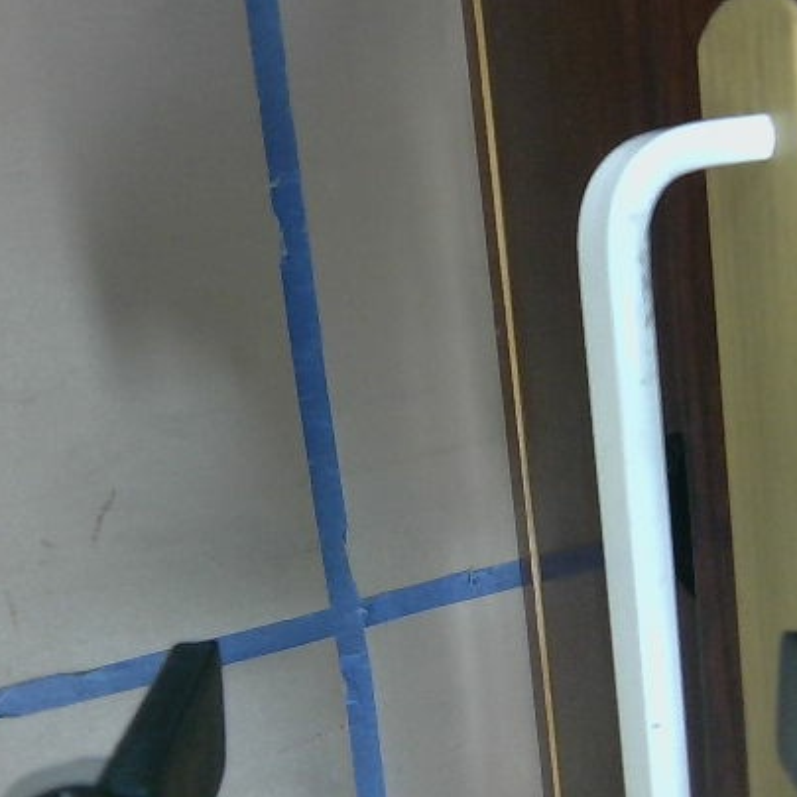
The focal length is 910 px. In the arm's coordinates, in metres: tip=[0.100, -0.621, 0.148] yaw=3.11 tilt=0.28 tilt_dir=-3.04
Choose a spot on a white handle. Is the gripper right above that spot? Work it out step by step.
White handle: at (630, 180)
Going straight down, the gripper lands at: (345, 475)
Offset right in the image: about 0.018 m
Offset up in the image: about 0.082 m
Image right, in the arm's axes = (cos(yaw), sin(yaw)) = (cos(3.11), sin(3.11)) = (-1.000, 0.032)
Image up, in the arm's axes = (-sin(yaw), cos(yaw)) = (-0.032, -1.000)
Move = offset right * image right + offset up * image up = 0.018 * (-1.000, 0.032) + 0.082 * (-0.032, -1.000) = (-0.021, -0.081) m
New position = tip + move = (0.100, -0.621) + (-0.021, -0.081) = (0.079, -0.702) m
Length of the move = sqrt((-0.021)^2 + (-0.081)^2) = 0.084 m
Lined up (within 0.02 m)? 0.084 >= 0.02, so no
